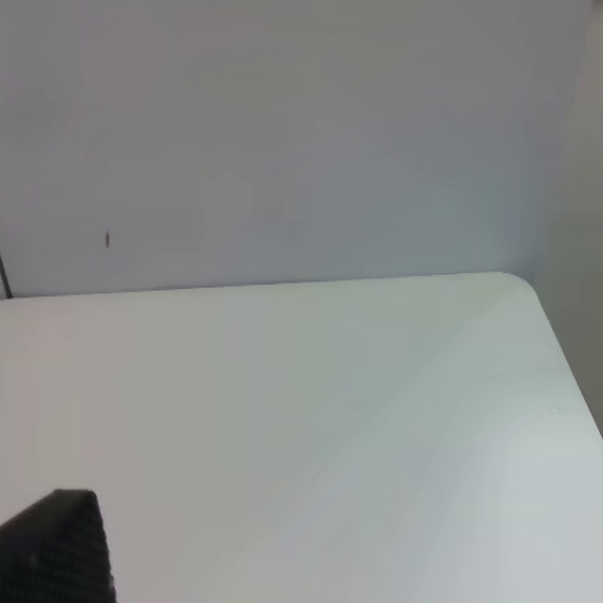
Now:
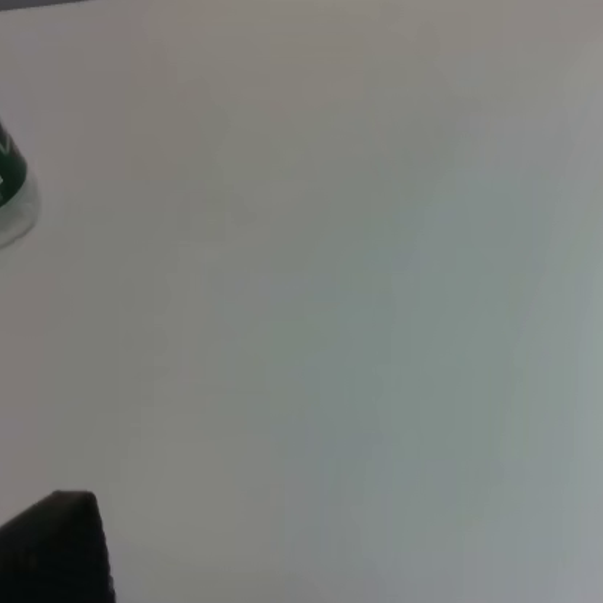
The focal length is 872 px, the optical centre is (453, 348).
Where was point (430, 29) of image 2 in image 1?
[249, 364]
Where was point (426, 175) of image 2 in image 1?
[234, 521]
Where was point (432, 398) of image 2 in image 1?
out of view
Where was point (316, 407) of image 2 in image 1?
out of view
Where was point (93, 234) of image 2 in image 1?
out of view
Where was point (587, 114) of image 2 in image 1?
[393, 458]
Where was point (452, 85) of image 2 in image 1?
[267, 423]
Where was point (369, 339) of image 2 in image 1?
out of view
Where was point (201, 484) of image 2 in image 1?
out of view
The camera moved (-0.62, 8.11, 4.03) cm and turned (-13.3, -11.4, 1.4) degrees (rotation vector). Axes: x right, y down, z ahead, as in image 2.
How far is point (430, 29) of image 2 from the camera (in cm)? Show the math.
Same point in image 1: (249, 364)
Lens distortion: small
With the camera's turn undone = (249, 364) rotated by (13.3, 11.4, -1.4) degrees = (422, 163)
Shift in y = 163 - 29 = 134 px
Pixels from centre = 163 - 348 = -185 px
Depth = (focal length * move down - pixels from centre * move ahead) / shift = (872 * 8.11 - (-185) * 4.03) / 134 = (7071.92 - (-745.55)) / 134 = 7817.47 / 134 = 58.3 cm
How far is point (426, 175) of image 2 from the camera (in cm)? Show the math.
Same point in image 1: (234, 521)
Lens distortion: small
With the camera's turn undone = (234, 521) rotated by (13.3, 11.4, -1.4) degrees = (417, 317)
Shift in y = 317 - 175 = 142 px
Pixels from centre = 317 - 348 = -31 px
Depth = (focal length * move down - pixels from centre * move ahead) / shift = (872 * 8.11 - (-31) * 4.03) / 142 = (7071.92 - (-124.93)) / 142 = 7196.85 / 142 = 50.7 cm
